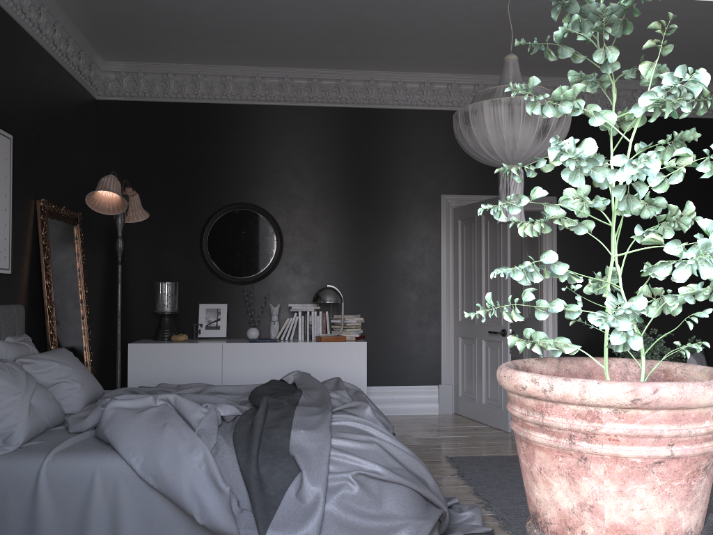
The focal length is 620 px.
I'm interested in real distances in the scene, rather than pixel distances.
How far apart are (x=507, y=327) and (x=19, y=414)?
4.39m

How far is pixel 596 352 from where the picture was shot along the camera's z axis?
7315 mm

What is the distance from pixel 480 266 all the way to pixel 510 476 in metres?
2.57

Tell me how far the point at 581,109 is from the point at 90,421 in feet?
10.6

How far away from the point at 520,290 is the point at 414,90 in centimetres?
671

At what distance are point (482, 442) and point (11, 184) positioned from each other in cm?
452

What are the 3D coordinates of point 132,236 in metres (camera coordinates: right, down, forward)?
(-2.47, -0.48, 6.82)

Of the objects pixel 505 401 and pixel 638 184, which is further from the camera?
pixel 505 401

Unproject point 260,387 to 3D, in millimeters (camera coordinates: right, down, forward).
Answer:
(-648, 729, 4177)

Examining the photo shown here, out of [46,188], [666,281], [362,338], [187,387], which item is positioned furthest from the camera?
[666,281]

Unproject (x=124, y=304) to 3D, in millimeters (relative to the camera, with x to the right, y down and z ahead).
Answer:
(-2550, 267, 6799)

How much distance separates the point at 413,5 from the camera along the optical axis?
542cm

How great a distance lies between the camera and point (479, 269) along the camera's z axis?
21.8 ft

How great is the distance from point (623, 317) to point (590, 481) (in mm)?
247

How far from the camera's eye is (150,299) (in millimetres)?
6827

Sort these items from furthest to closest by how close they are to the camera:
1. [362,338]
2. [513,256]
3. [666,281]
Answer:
[513,256], [666,281], [362,338]

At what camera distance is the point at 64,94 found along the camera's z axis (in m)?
5.87

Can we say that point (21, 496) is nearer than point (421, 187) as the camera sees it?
Yes

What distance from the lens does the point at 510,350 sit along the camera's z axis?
242 inches

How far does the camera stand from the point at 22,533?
118 inches

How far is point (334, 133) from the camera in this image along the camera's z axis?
7070 millimetres

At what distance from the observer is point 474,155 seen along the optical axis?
417 centimetres
